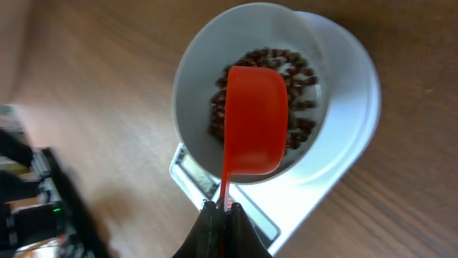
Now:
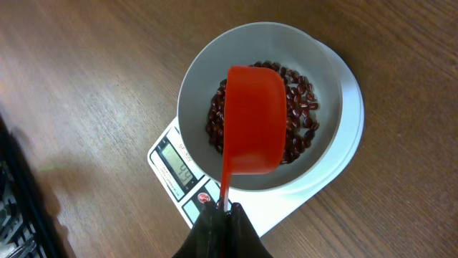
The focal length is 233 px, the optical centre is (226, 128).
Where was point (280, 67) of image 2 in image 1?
[270, 50]
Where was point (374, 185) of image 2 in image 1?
[410, 155]
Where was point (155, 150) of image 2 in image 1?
[176, 163]
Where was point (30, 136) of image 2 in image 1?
[79, 173]
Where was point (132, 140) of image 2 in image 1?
[157, 158]
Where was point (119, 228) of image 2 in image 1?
[160, 246]
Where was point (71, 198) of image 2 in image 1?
[117, 223]
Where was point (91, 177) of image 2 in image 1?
[130, 200]
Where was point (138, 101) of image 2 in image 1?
[156, 121]
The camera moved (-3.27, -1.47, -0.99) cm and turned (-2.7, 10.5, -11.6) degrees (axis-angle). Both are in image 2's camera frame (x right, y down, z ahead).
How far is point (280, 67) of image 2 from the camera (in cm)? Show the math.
Match in image 1: (270, 50)
Lens distortion: small
With the camera's turn undone = (270, 50) rotated by (2.7, -10.5, 11.6) degrees = (243, 46)
Disparity in x = 243 − 280 = -37 px
Pixels from centre = 243 − 226 = 17 px
Depth = (focal length × move right − pixels from centre × move ahead) / disparity = (233 × (-3.27) − 17 × (-0.99)) / (-37) = (-761.91 − (-16.83)) / (-37) = -745.08 / (-37) = 20.1 cm
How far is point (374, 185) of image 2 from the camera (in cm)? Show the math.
Match in image 1: (410, 155)
Lens distortion: small
With the camera's turn undone = (410, 155) rotated by (2.7, -10.5, 11.6) degrees = (341, 170)
Disparity in x = 341 − 374 = -33 px
Pixels from centre = 341 − 226 = 115 px
Depth = (focal length × move right − pixels from centre × move ahead) / disparity = (233 × (-3.27) − 115 × (-0.99)) / (-33) = (-761.91 − (-113.85)) / (-33) = -648.06 / (-33) = 19.6 cm
